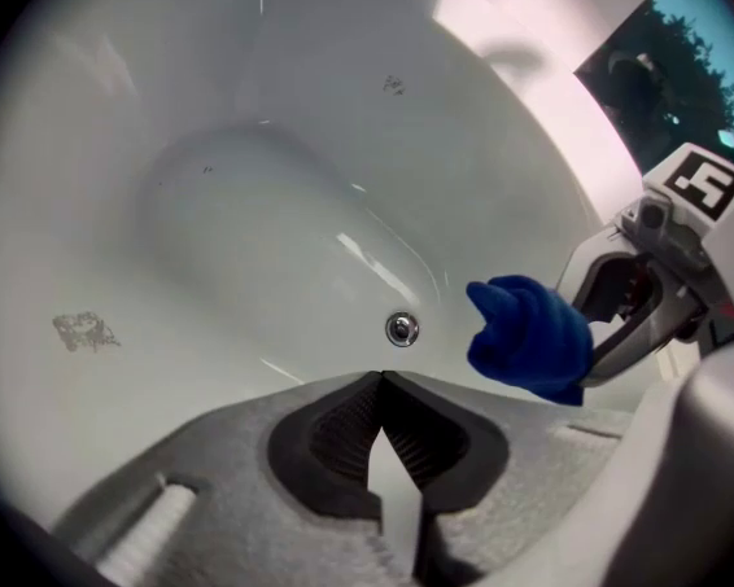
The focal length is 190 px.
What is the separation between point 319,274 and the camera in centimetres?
35.0

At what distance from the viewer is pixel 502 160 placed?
0.758ft

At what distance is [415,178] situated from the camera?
12.72 inches

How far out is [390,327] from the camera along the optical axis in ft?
1.191

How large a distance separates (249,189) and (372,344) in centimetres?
39.0

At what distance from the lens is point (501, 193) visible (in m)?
0.264

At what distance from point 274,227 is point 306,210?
7.1cm

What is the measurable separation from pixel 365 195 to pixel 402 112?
0.174 meters

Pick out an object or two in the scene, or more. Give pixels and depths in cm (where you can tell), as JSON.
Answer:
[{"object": "blue cloth", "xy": [528, 337]}, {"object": "drain", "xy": [402, 329], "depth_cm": 36.6}]

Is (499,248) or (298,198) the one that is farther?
(298,198)

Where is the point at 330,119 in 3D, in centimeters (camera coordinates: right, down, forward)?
(-8.2, -35.2, 31.3)

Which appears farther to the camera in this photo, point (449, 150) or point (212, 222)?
point (212, 222)

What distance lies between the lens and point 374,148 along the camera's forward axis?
32.0cm

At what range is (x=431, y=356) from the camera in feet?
1.205

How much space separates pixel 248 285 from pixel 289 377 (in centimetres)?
17.1

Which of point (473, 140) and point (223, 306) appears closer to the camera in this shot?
point (473, 140)

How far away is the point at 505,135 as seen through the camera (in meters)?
0.204

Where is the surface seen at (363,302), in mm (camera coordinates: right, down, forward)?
(-6, 17, 359)
